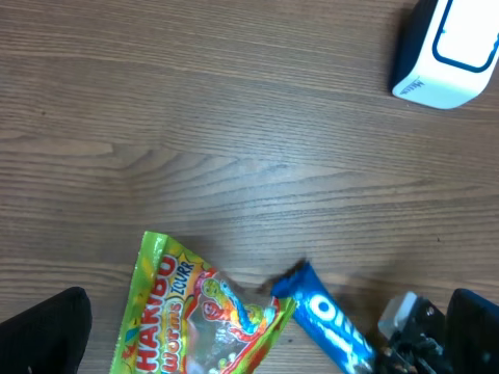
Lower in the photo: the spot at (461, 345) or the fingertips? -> the spot at (461, 345)
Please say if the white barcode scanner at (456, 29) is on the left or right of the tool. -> right
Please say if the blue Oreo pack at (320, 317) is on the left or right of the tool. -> right
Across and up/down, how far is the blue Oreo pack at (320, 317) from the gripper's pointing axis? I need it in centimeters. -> 6 to the right, 19 down
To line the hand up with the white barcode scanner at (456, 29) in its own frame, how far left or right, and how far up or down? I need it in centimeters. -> 20 to the right, 7 up
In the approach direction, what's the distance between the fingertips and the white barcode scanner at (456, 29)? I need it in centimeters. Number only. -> 31
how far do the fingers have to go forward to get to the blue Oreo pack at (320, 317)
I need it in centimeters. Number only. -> 18
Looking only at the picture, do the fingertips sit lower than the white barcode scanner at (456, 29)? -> yes
